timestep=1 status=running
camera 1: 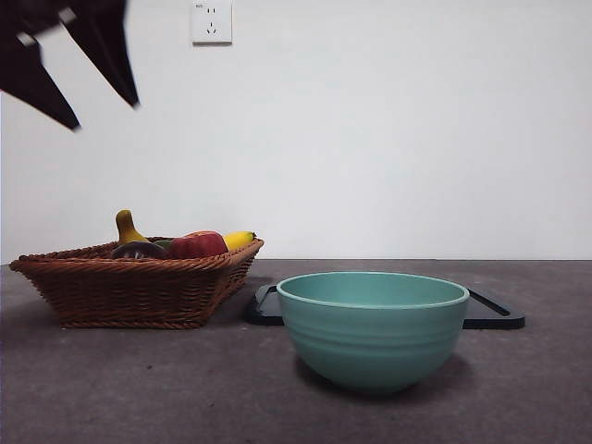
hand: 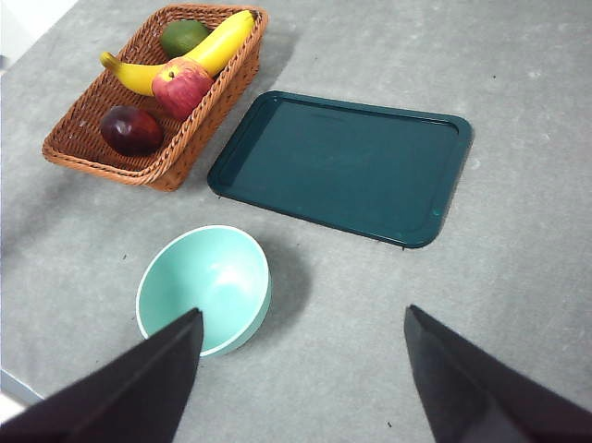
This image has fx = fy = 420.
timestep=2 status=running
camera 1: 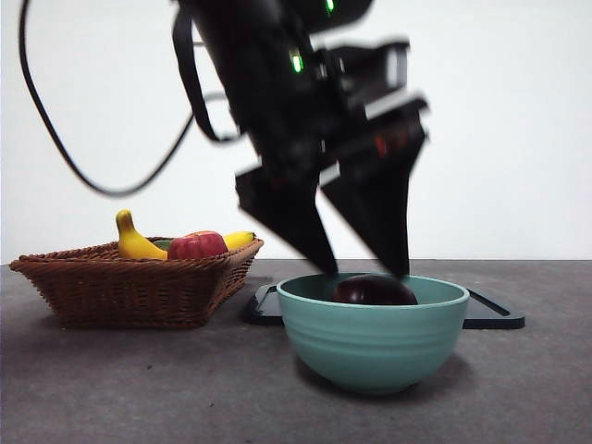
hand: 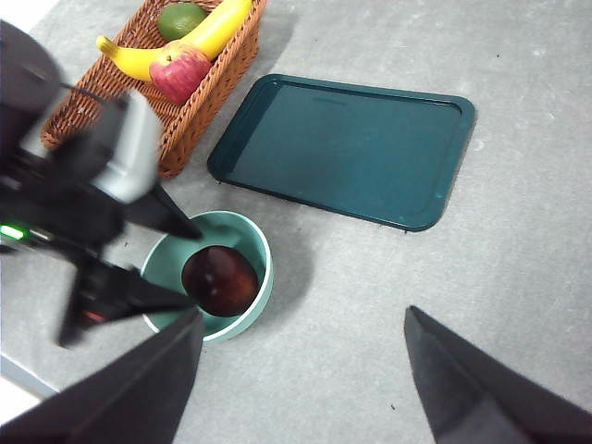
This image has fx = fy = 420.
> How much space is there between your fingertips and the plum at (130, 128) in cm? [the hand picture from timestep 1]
43.6 cm
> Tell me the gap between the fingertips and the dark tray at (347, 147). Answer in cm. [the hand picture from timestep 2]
34.6 cm
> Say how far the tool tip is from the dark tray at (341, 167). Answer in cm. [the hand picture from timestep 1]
34.5 cm
